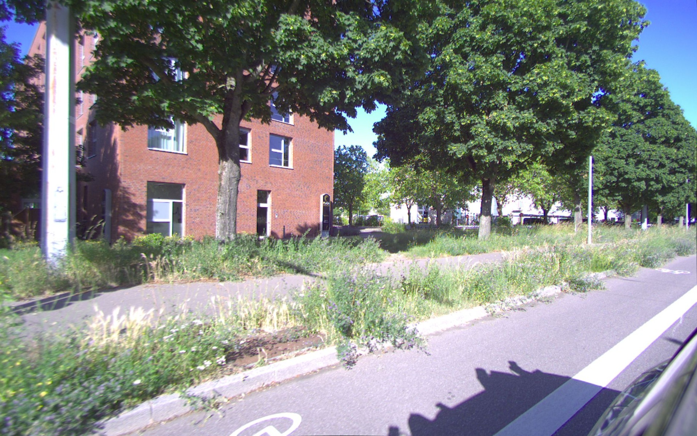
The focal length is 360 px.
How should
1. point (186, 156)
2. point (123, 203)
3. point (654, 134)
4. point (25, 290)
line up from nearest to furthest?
point (25, 290) < point (123, 203) < point (186, 156) < point (654, 134)

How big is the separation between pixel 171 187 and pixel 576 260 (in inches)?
839

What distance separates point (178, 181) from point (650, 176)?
33.4 m

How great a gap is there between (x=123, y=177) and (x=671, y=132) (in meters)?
37.2

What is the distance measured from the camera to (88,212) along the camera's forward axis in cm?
2221

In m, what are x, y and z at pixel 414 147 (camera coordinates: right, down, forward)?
(3.68, -3.33, 18.78)

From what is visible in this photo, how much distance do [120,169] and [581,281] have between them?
19250 mm

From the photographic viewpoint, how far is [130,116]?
8.51 m

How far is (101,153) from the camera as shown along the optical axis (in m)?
20.2

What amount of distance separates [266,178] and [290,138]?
12.0 feet

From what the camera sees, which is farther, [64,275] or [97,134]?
[97,134]

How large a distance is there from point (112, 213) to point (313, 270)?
15633 mm

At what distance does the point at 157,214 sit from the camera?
1922 centimetres

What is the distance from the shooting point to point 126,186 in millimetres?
17935

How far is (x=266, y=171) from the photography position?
2392 cm

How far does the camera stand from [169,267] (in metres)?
6.74

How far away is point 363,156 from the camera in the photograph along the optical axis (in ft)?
150

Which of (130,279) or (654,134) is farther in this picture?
(654,134)

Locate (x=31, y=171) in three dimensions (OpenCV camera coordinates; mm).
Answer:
(-15496, -2025, 17863)

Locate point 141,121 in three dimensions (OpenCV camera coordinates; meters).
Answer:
(-5.49, -2.41, 9.78)

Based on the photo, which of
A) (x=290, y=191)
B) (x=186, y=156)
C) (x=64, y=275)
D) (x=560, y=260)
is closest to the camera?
(x=64, y=275)

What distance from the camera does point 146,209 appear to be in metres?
18.7

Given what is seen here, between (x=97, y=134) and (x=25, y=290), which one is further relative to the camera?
(x=97, y=134)
